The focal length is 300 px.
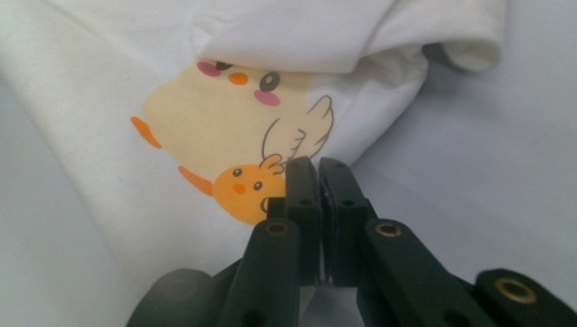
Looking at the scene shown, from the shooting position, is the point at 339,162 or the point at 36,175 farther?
the point at 36,175

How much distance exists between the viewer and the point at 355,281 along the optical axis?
0.07m

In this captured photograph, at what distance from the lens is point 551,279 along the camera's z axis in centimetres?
10.3

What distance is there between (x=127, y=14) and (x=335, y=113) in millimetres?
147

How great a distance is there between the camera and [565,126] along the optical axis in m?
0.13

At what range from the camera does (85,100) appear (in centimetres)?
12.9

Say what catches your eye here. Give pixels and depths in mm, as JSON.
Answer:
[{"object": "orange chick", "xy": [242, 190], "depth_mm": 102}]

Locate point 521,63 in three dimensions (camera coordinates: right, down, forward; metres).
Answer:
(0.113, -0.048, 0.142)

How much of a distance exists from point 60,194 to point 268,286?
13.2cm

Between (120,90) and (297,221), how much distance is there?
0.11 metres

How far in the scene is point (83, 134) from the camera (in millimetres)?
118

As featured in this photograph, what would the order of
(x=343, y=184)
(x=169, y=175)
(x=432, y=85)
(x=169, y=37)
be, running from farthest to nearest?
(x=169, y=37) > (x=432, y=85) > (x=169, y=175) > (x=343, y=184)

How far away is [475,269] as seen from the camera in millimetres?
106

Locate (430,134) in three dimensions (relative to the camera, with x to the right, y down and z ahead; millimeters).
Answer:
(64, -13, 133)

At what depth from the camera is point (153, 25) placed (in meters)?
0.17

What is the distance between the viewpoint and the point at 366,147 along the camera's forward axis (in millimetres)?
113

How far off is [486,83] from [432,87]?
0.101ft

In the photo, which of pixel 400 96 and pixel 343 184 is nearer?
pixel 343 184
